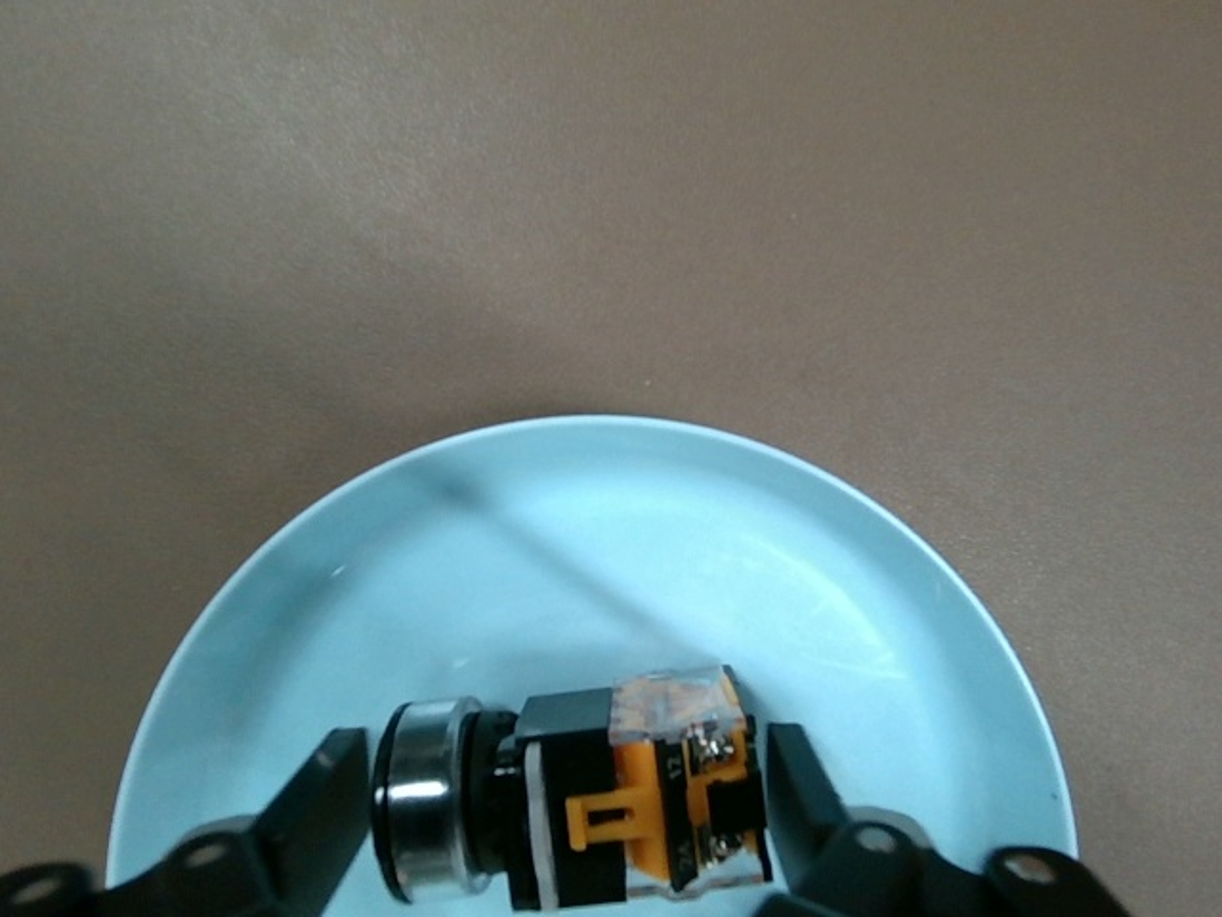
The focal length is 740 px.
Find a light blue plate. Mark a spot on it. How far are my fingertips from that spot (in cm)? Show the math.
Where the fingertips would meet: pixel (570, 746), depth ≈ 16.4 cm
Light blue plate: pixel (510, 562), depth ≈ 15.6 cm
Forward = object depth - fingertip depth = 15.6 - 16.4 = -0.8 cm
Right of the fingertips ≈ -1.2 cm
Down from the fingertips ≈ -4.2 cm
Distance = sqrt(forward^2 + right^2 + down^2) = sqrt((-0.8)^2 + (-1.2)^2 + (-4.2)^2) = 4.4 cm
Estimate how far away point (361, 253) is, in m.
0.155
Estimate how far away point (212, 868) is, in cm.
10.3
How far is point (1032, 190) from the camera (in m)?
0.156
